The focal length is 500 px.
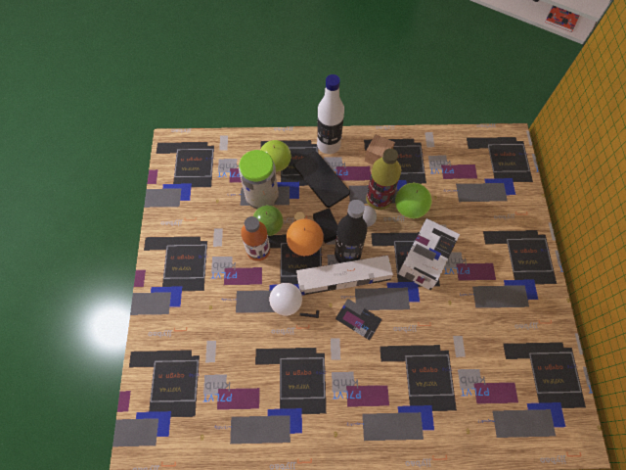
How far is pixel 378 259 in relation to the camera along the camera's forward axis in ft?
3.531

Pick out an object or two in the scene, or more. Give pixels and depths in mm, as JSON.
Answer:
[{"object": "ball", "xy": [286, 299], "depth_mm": 1008}, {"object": "bottle", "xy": [351, 233], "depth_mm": 968}]

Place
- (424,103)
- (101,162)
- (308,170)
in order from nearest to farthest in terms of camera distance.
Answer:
(308,170) → (101,162) → (424,103)

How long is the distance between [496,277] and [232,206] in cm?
62.3

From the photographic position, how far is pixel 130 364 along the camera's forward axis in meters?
1.020

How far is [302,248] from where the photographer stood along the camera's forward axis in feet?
3.492

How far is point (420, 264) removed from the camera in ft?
3.422

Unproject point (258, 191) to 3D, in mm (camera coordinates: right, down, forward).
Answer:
(-118, -95, 1082)

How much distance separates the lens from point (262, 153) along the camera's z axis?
106.3 centimetres

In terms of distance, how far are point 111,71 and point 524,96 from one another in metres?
1.865

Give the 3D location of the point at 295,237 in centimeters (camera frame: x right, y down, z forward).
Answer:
(-3.7, 0.5, 106.2)

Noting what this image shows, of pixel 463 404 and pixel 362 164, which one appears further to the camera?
pixel 362 164

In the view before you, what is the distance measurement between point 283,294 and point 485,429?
0.478 metres

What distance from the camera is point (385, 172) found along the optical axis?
40.77 inches

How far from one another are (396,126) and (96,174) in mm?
1341

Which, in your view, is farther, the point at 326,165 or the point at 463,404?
the point at 326,165

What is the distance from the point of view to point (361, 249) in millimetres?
1046

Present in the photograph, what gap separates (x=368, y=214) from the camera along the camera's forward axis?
111.0cm
